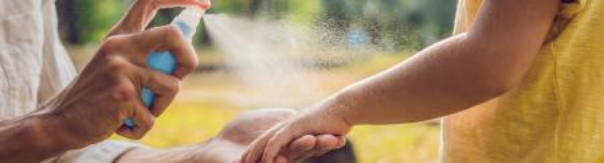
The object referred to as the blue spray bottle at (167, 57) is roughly 0.14 metres long.
